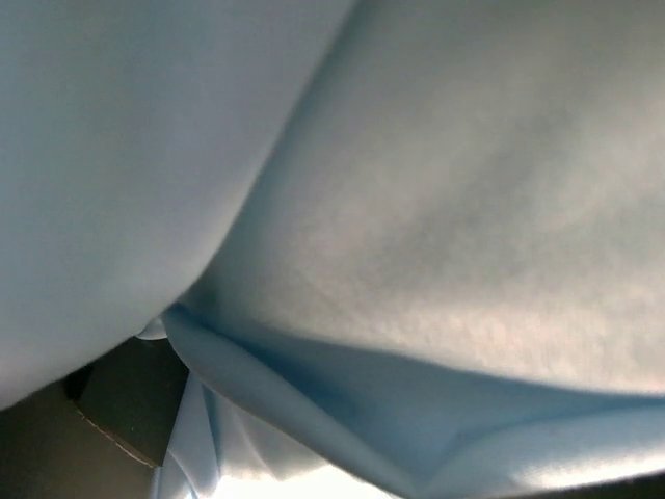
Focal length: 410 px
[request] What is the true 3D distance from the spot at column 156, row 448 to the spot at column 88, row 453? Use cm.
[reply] 3.1
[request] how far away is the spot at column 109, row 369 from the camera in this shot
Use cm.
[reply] 8.9
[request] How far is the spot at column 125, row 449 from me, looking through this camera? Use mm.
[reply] 96
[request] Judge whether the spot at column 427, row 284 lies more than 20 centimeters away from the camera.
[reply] No.
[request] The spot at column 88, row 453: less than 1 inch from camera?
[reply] No.
